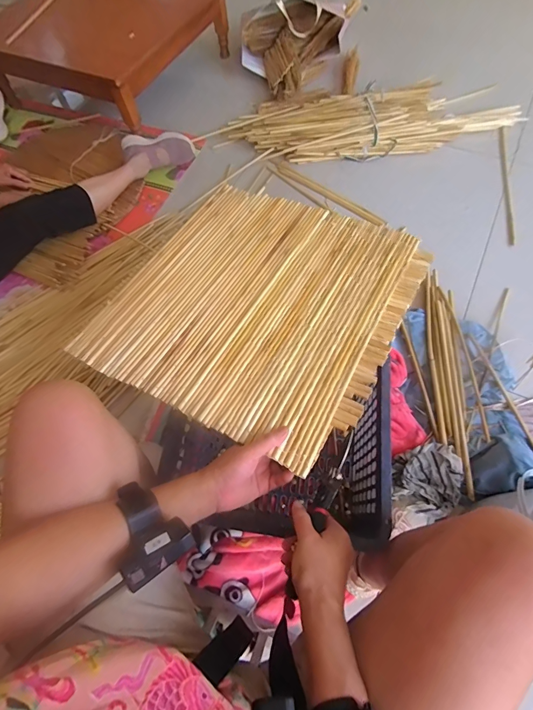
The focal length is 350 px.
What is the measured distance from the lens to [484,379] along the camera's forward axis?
829 mm

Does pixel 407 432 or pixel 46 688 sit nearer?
pixel 46 688

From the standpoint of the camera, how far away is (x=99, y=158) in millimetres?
1293

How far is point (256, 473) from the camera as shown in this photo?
0.470m

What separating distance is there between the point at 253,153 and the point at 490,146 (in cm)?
79.2

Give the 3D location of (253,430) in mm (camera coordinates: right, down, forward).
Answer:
(-18, 101, 471)

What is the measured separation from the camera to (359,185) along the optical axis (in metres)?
1.187

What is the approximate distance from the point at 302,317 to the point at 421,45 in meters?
1.957

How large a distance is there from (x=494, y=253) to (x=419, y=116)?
0.539 m

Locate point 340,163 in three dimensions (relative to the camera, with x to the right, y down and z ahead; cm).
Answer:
(25.2, -65.4, 120.2)

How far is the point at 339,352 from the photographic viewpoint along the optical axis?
0.535 m

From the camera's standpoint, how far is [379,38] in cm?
180.6

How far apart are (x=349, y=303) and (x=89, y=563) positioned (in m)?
0.487

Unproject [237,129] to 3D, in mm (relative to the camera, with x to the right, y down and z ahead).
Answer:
(-105, -810, 1266)

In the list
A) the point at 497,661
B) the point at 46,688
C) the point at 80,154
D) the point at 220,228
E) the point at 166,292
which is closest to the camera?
the point at 46,688

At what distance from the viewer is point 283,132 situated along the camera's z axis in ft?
3.981

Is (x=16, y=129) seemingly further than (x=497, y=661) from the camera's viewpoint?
Yes

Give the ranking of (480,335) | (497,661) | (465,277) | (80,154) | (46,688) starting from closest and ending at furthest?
(46,688)
(497,661)
(480,335)
(465,277)
(80,154)

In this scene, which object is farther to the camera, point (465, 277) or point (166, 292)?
point (465, 277)

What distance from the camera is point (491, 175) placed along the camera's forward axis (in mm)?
1114

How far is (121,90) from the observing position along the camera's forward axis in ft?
3.705

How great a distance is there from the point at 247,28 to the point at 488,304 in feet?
4.899

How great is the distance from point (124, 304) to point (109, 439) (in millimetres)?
285
